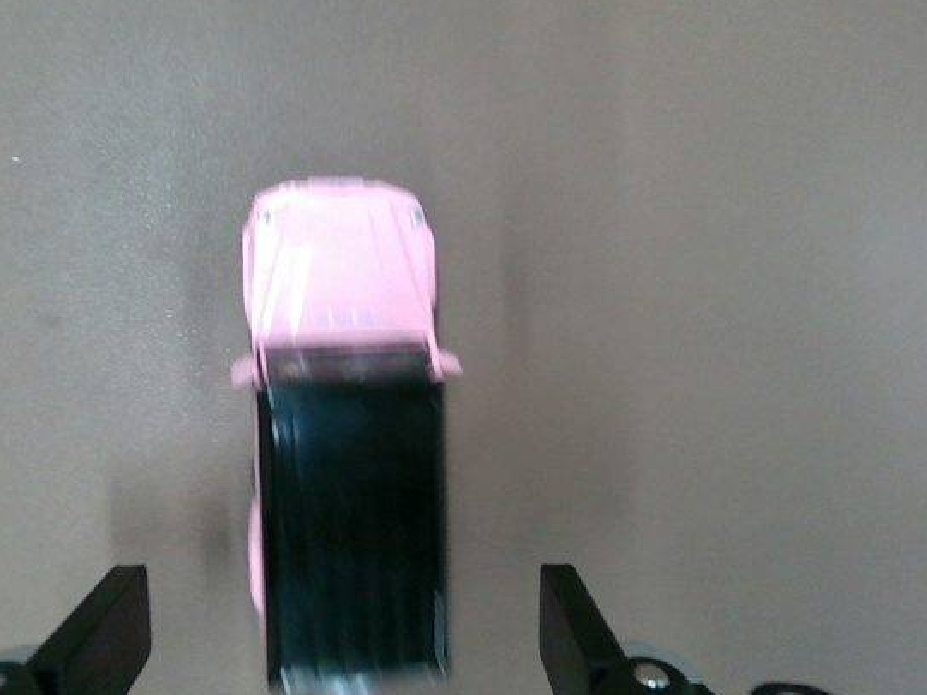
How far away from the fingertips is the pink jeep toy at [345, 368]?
59 mm away.
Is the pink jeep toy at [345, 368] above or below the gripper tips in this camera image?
In the camera image, the pink jeep toy at [345, 368] is above the gripper tips.
